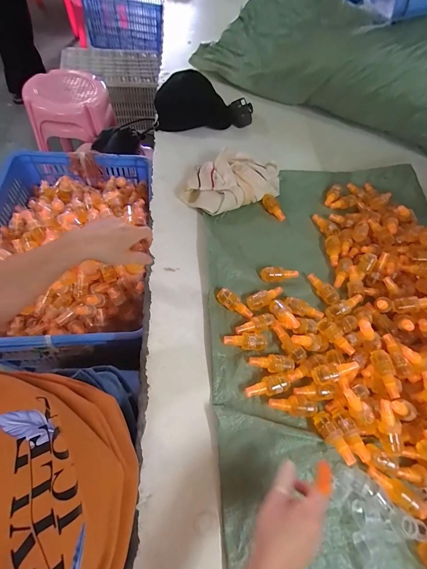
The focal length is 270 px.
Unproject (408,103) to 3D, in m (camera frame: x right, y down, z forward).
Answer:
(0.558, -0.517, 0.780)

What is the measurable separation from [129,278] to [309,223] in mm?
465

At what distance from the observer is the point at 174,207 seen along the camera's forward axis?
653mm

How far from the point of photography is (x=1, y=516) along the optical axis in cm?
18.8

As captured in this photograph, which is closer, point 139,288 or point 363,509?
point 363,509

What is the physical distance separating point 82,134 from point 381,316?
127.6 centimetres

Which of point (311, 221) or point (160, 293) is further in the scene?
point (311, 221)

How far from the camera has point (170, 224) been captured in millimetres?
629

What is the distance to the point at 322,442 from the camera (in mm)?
444

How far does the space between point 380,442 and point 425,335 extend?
22.7cm

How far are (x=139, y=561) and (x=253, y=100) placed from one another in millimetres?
1092

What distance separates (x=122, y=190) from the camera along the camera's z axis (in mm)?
872

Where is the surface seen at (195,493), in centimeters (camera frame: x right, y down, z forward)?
(-2.7, 29.9, 38.9)

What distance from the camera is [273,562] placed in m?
0.284

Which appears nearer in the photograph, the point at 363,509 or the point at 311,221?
the point at 363,509

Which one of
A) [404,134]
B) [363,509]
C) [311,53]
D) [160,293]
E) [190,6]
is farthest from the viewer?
[190,6]

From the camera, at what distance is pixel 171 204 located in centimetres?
65.8

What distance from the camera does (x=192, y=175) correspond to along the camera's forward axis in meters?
0.685

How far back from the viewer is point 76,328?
65.5 centimetres

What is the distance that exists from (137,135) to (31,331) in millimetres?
812

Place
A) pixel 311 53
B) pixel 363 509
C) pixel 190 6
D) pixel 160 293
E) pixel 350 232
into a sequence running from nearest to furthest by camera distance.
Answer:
1. pixel 363 509
2. pixel 160 293
3. pixel 350 232
4. pixel 311 53
5. pixel 190 6

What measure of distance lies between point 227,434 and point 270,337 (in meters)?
0.188

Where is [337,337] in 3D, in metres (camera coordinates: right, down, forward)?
(0.226, 0.097, 0.497)
